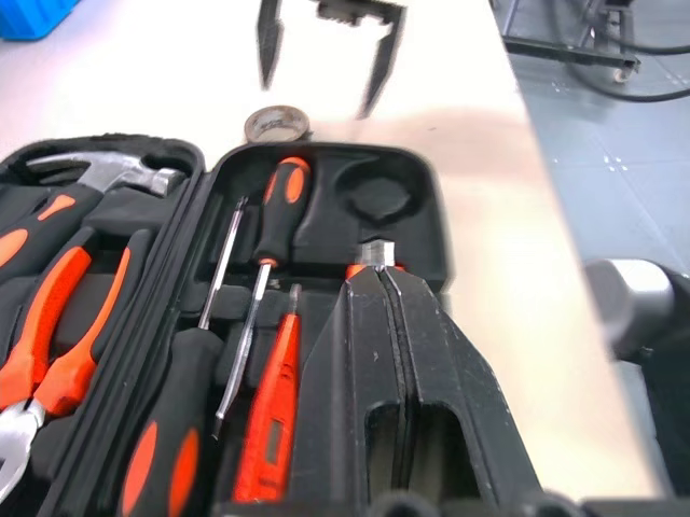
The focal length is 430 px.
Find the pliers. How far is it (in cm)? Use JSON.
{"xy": [39, 390], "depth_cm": 18.0}
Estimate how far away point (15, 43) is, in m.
0.456
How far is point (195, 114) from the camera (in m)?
0.355
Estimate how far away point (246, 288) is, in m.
0.215
